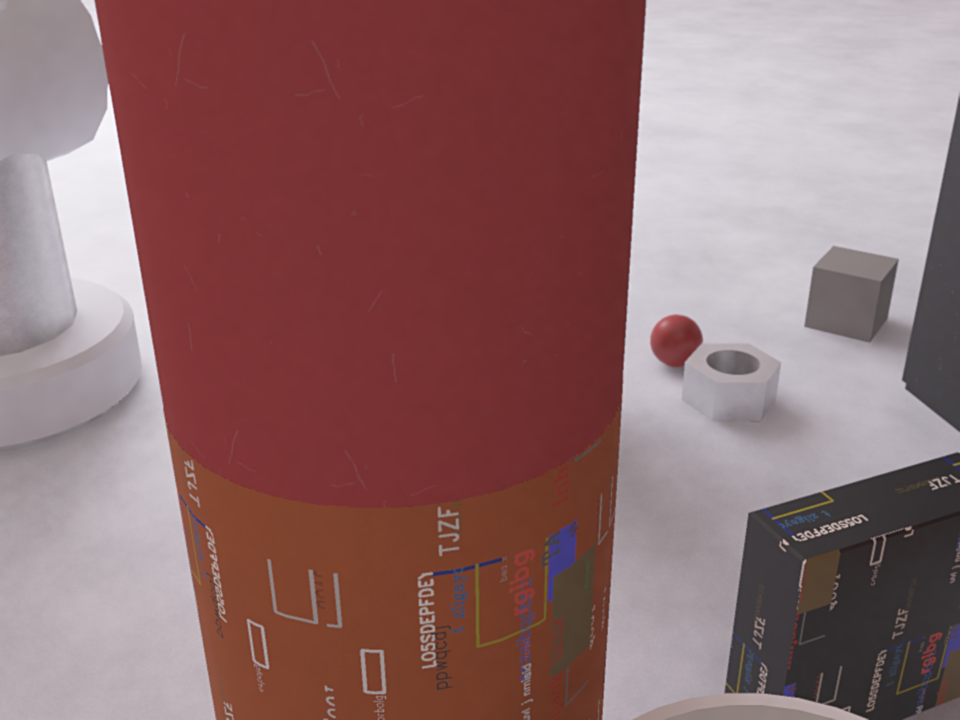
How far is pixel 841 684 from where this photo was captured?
1.017 ft

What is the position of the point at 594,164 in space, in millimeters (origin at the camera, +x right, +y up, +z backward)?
(17, 29, -161)

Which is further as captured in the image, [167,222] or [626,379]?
[626,379]

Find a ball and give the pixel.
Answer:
[675,339]

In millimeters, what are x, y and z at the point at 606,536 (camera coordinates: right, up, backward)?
(24, -34, -206)

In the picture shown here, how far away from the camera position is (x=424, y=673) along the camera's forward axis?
0.188 m

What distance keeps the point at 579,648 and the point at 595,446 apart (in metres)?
0.045

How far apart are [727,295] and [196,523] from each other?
46.5 centimetres

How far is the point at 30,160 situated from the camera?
462 mm

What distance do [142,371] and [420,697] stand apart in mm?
385

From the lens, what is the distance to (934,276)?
1.586 ft

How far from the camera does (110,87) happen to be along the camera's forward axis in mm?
166

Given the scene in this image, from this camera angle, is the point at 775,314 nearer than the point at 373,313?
No

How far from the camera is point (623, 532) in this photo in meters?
0.418

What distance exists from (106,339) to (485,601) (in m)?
0.357

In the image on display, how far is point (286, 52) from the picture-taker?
138 millimetres

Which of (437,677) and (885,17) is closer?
(437,677)

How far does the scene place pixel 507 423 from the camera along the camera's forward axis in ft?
0.557
